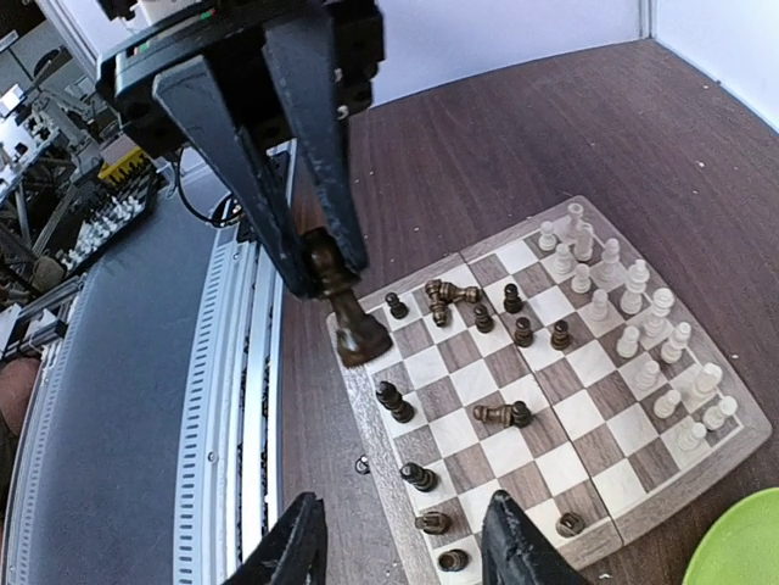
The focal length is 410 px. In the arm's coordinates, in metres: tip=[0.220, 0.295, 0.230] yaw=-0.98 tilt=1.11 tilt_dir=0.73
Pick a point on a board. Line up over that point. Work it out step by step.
Board: at (597, 457)
Where the gripper would land: (483, 546)
Offset right in the picture ≈ 0.088 m
Offset up in the picture ≈ 0.048 m
Picture right, in the arm's axes = (cos(yaw), sin(yaw)) = (cos(-0.98), sin(-0.98)) = (0.557, -0.830)
Picture up, in the arm's axes = (-sin(yaw), cos(yaw)) = (0.830, 0.557)
Move = offset right × picture right + offset up × picture up = 0.088 × (0.557, -0.830) + 0.048 × (0.830, 0.557) = (0.089, -0.046) m
Target = tip + move = (0.220, 0.295) + (0.089, -0.046) = (0.309, 0.249) m
Distance to move = √(0.089² + (-0.046)²) = 0.100 m
Lined up before the move (within 0.02 m)? 0.100 ≥ 0.02, so no
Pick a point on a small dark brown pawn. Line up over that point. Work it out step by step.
Small dark brown pawn: at (561, 340)
Where the gripper would land: (483, 546)
Offset right in the picture ≈ 0.079 m
Offset up in the picture ≈ 0.139 m
Picture right, in the arm's axes = (cos(yaw), sin(yaw)) = (cos(-0.98), sin(-0.98)) = (0.557, -0.830)
Picture up, in the arm's axes = (-sin(yaw), cos(yaw)) = (0.830, 0.557)
Move = offset right × picture right + offset up × picture up = 0.079 × (0.557, -0.830) + 0.139 × (0.830, 0.557) = (0.159, 0.012) m
Target = tip + move = (0.220, 0.295) + (0.159, 0.012) = (0.379, 0.307) m
Distance to move = √(0.159² + 0.012²) = 0.159 m
Lined up before the move (within 0.02 m)? 0.159 ≥ 0.02, so no
